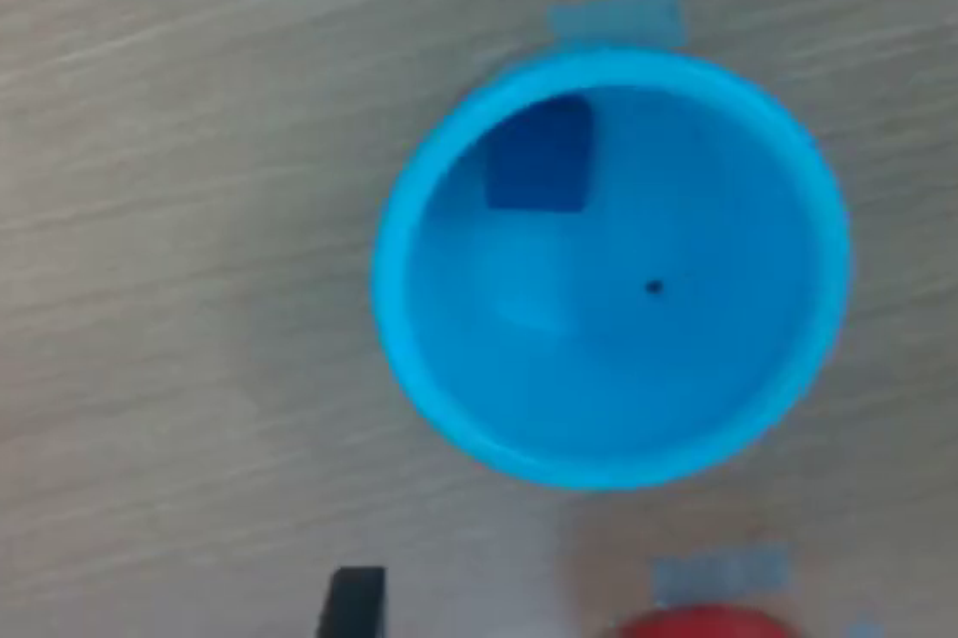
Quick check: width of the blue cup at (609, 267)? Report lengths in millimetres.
Looks like 102 millimetres.
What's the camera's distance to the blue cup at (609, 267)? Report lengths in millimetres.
The depth is 295 millimetres.
